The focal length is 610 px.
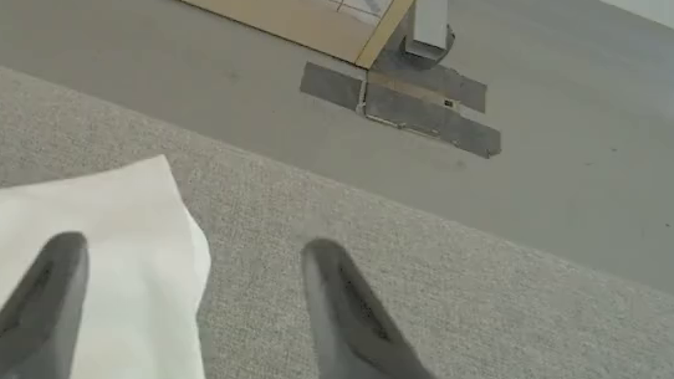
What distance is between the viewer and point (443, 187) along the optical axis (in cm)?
73.7

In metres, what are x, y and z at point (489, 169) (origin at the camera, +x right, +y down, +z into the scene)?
(0.166, -0.023, 0.771)

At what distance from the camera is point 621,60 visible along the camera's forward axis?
95.4 cm

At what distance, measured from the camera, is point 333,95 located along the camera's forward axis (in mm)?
739

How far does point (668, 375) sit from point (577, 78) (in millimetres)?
708

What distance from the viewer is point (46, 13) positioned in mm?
652

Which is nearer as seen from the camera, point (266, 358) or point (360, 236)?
point (266, 358)

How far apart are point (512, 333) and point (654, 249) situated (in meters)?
0.651

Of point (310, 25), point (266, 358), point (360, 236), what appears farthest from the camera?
point (310, 25)

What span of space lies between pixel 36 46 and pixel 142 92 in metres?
0.131

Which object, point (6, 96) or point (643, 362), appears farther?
point (643, 362)

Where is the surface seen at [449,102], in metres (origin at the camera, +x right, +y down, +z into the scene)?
(0.128, -0.105, 0.798)

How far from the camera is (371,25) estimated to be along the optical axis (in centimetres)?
72.7

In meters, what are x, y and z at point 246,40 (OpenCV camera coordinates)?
(-0.106, -0.178, 0.734)

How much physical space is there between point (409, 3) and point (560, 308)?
508 millimetres

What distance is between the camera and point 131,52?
26.21 inches

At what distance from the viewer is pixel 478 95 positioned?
0.822 metres

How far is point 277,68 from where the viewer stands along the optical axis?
0.728m

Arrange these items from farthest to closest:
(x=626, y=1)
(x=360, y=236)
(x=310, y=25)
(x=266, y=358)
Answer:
(x=626, y=1) > (x=310, y=25) > (x=360, y=236) > (x=266, y=358)

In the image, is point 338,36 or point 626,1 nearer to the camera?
point 338,36

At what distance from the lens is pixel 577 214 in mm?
790

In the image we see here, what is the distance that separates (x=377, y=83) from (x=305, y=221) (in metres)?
0.568

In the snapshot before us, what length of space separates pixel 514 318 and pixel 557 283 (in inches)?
1.21
